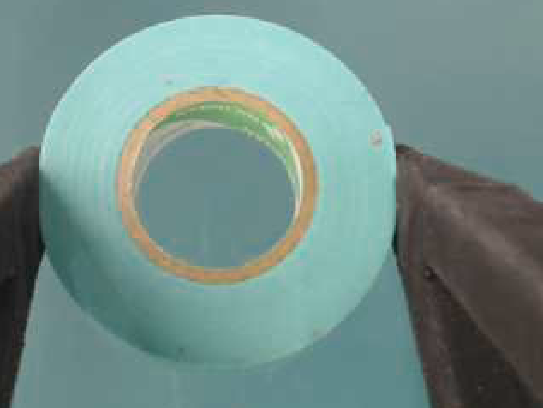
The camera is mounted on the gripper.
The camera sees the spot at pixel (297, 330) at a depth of 6 inches.
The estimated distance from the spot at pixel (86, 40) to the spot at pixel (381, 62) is 3 inches.
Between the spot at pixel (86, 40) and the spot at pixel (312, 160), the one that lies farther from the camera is the spot at pixel (86, 40).
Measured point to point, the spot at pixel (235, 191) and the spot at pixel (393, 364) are 2 inches apart.
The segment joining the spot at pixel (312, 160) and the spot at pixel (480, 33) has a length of 6 inches.
